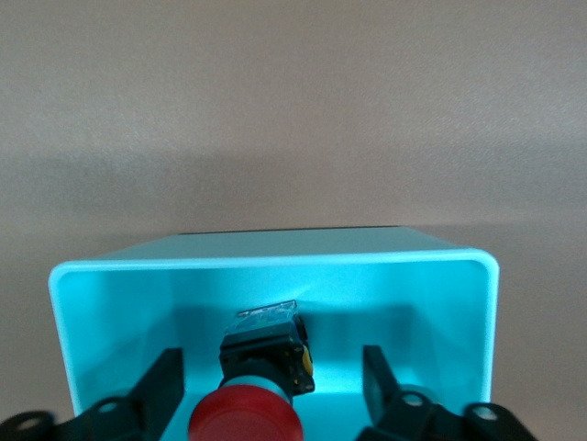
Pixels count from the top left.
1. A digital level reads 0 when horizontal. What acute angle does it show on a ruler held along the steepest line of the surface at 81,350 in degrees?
About 86 degrees.
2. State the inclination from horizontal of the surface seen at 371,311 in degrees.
About 2 degrees.
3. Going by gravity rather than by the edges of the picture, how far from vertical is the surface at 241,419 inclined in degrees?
About 75 degrees.
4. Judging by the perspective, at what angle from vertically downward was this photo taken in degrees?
About 11 degrees.
